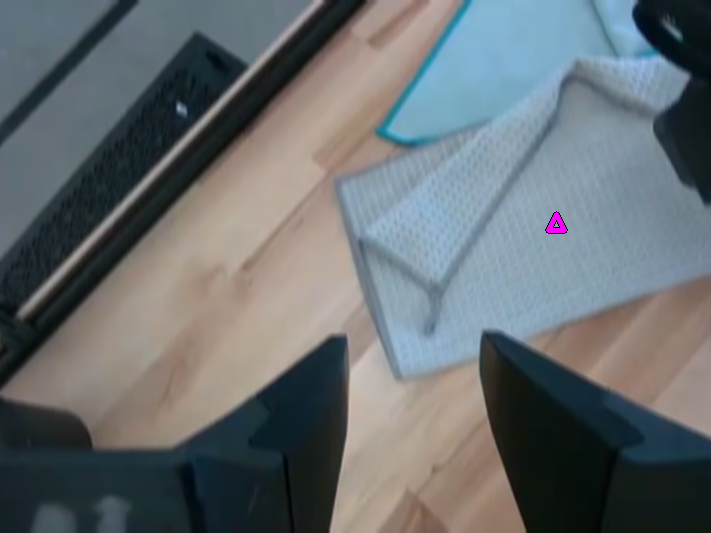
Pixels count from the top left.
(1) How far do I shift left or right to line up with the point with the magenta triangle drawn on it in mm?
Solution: 136 mm right
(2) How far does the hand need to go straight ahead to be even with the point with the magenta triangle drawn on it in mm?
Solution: 268 mm
